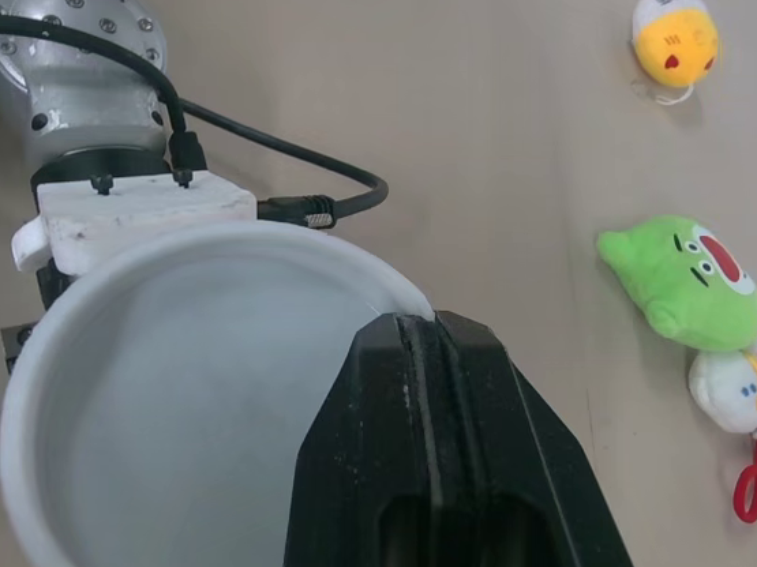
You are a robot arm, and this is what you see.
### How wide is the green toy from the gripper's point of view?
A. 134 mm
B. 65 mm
B. 65 mm

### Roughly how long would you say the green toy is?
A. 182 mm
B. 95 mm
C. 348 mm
B. 95 mm

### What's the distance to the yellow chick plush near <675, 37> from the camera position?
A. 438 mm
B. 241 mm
A. 438 mm

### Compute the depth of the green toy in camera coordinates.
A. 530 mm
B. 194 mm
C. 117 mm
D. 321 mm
D. 321 mm

